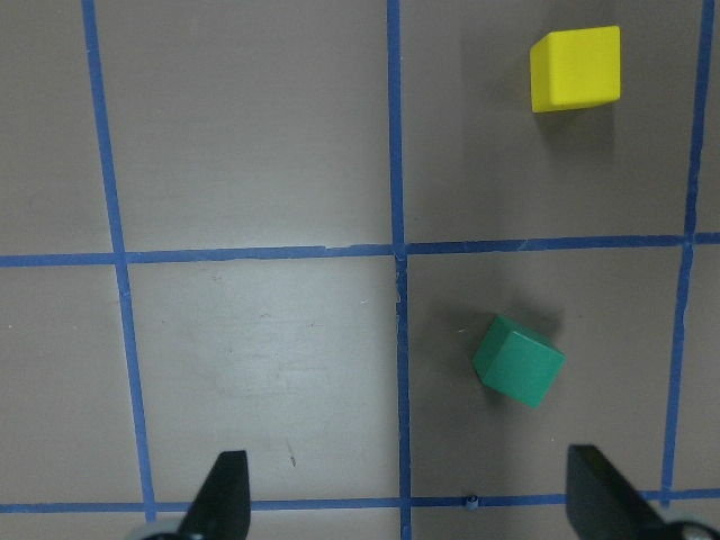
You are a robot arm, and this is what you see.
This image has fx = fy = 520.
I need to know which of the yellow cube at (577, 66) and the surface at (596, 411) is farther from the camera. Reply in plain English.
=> The surface at (596, 411) is more distant.
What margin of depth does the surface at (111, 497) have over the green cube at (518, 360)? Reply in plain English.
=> 8.3 cm.
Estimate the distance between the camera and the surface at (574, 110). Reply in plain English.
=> Around 41.9 cm.
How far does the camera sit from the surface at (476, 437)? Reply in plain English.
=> The surface at (476, 437) sits about 47.4 cm away.
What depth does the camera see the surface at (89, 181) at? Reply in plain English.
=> 43.4 cm.
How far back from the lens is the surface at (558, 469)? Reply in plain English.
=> Looks like 47.9 cm.
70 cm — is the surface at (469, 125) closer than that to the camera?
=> Yes
